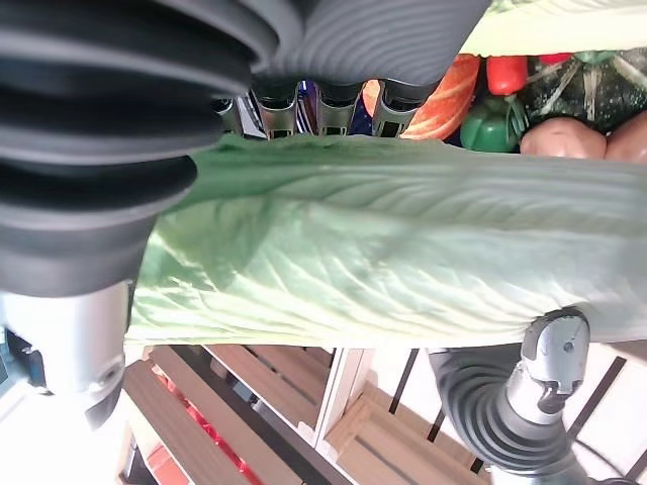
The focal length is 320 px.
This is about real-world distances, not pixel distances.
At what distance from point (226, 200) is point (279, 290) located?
3.1 centimetres

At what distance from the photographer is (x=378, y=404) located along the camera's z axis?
623 mm

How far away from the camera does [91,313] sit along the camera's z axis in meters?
0.06

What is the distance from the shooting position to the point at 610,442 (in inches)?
16.73

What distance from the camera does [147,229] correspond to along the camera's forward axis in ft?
0.20

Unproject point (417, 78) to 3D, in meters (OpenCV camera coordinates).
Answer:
(0.034, -0.056, 0.099)

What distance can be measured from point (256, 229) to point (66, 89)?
59 mm

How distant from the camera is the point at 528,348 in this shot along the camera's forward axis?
0.13m

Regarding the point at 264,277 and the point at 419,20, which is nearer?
the point at 419,20

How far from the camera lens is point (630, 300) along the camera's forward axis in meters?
0.12

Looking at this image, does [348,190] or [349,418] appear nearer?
[348,190]

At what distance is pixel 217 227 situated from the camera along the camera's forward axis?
9.5 centimetres

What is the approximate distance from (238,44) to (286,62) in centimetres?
3.2

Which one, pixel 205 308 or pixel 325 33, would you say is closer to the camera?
pixel 325 33

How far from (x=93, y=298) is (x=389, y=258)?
0.254 feet

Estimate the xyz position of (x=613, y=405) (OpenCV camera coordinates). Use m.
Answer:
(0.406, 0.197, 0.417)

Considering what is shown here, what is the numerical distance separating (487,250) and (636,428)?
1.742 feet

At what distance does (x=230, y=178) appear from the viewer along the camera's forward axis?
0.319 ft

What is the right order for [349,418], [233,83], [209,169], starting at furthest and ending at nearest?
[349,418] → [209,169] → [233,83]

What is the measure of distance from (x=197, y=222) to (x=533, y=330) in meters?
0.13

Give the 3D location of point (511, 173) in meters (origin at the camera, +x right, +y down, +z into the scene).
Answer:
(0.071, -0.029, 0.111)

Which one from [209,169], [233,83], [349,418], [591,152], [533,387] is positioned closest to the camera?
[233,83]

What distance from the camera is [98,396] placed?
75mm
